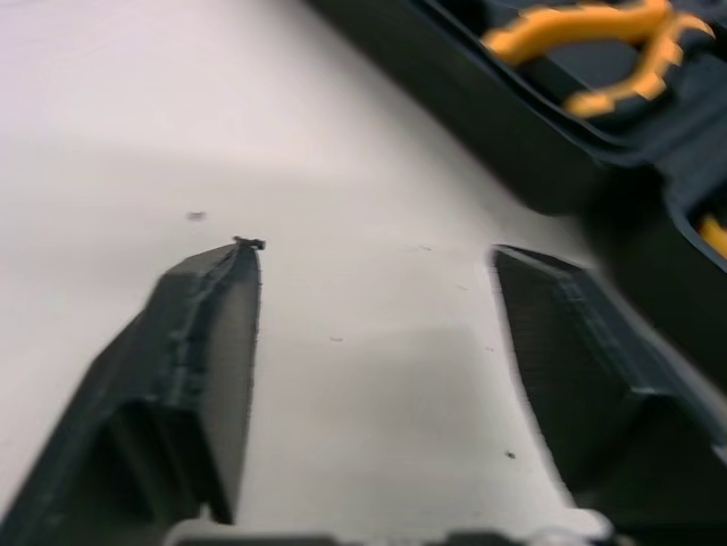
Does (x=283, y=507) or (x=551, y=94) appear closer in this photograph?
(x=283, y=507)

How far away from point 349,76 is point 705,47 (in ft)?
0.394

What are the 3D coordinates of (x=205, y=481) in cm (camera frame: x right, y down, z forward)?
(-2.2, 3.0, 6.3)

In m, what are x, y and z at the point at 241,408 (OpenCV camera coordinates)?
(-0.020, 0.023, 0.074)

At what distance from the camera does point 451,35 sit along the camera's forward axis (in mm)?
145

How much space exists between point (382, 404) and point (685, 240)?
8.3 centimetres

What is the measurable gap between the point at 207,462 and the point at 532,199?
114 mm

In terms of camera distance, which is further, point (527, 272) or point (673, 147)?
point (673, 147)

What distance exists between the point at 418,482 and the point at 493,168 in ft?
0.315

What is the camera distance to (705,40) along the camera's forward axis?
147 mm

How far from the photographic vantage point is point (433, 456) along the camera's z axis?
0.295 feet

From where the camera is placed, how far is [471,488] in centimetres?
8.4

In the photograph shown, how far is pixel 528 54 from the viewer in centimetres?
14.0

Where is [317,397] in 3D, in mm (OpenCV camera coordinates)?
(-10, 27, 96)

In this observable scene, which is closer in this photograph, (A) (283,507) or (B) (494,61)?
(A) (283,507)

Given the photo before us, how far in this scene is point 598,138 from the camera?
119 millimetres

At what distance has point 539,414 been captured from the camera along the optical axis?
7.7 cm

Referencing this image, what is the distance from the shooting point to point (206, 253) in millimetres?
88

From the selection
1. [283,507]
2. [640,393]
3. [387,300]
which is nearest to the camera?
[640,393]

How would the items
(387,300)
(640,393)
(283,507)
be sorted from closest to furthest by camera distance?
(640,393) → (283,507) → (387,300)

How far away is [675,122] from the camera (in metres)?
0.126

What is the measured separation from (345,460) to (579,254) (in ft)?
0.276

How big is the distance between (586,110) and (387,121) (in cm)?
6.0
